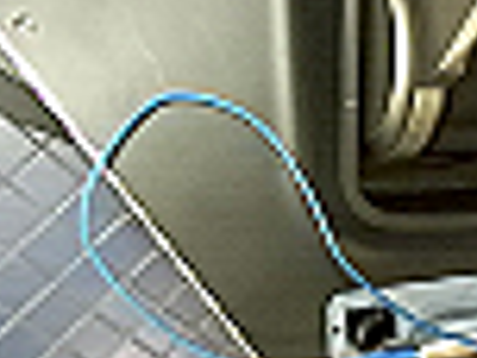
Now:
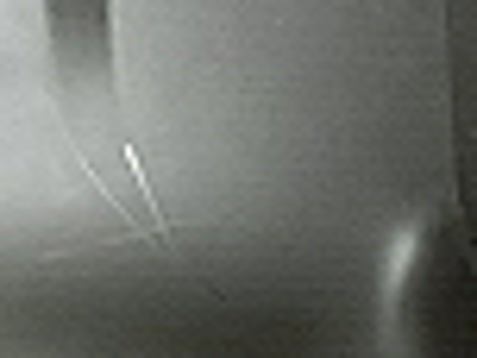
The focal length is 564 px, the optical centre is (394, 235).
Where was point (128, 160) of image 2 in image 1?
out of view
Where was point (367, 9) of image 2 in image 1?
out of view
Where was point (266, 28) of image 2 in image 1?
out of view
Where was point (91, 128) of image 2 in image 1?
out of view
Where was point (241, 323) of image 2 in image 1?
out of view
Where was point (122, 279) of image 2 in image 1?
out of view
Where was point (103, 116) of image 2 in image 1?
out of view
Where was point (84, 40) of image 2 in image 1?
out of view
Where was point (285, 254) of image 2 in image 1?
out of view
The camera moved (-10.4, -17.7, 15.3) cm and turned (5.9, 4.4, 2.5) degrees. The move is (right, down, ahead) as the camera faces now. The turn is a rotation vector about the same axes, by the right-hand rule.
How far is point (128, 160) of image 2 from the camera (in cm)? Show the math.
Same point in image 1: out of view, so can't triangulate
Depth ≈ 17.0 cm
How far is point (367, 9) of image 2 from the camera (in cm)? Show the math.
Same point in image 1: out of view, so can't triangulate
Depth ≈ 20.9 cm
